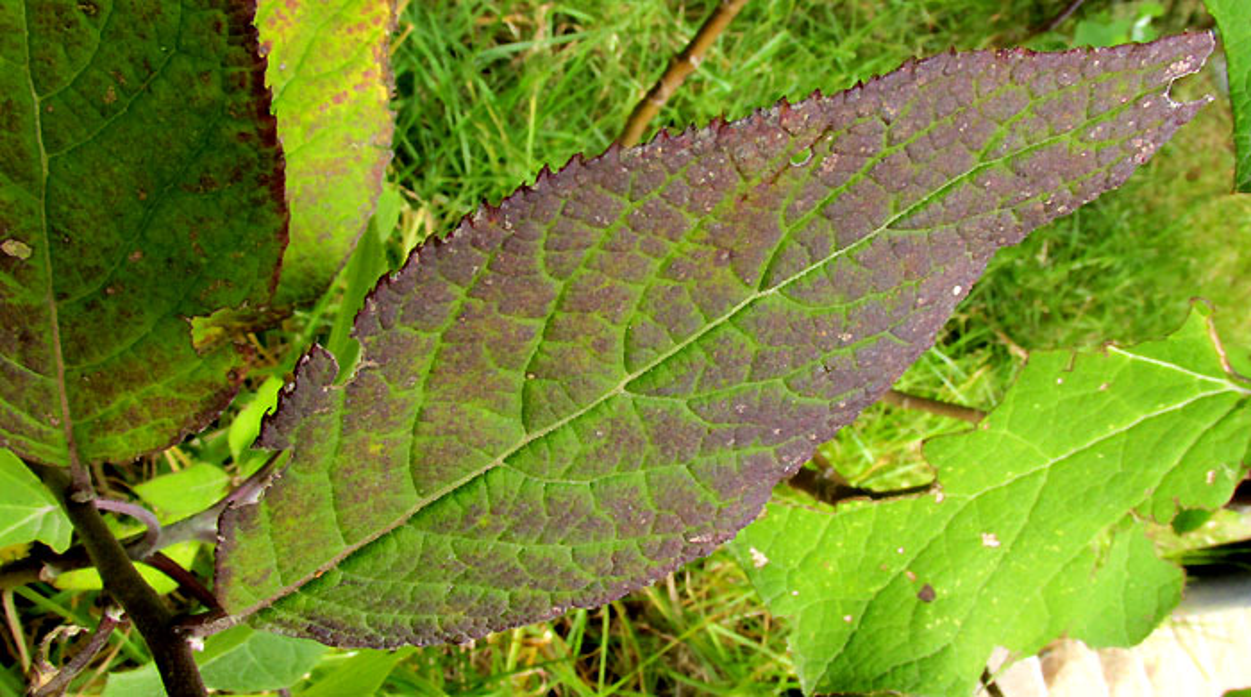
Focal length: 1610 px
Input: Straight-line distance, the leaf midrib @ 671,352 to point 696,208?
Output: 22 millimeters
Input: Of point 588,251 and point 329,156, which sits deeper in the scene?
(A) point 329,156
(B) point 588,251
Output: A
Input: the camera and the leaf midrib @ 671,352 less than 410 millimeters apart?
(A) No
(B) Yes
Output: B
